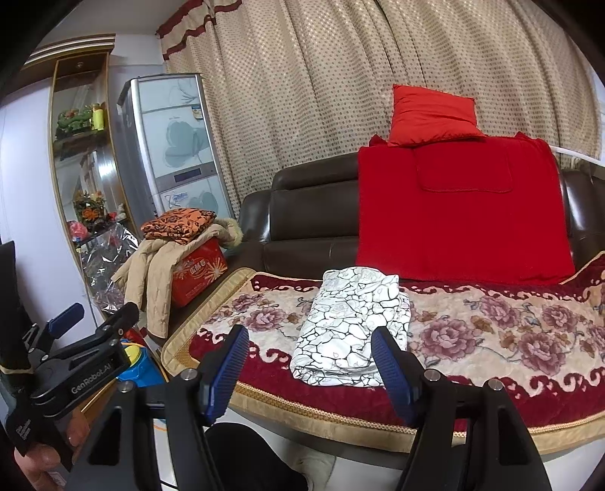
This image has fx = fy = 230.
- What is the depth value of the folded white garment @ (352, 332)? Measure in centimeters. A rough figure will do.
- 42 cm
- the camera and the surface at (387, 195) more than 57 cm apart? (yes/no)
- Yes
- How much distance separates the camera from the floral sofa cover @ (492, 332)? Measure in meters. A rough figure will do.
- 0.37 m
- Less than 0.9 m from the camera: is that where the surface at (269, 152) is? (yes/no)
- No
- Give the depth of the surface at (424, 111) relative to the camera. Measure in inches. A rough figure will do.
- 28 in
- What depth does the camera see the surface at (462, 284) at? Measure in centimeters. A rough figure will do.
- 58 cm
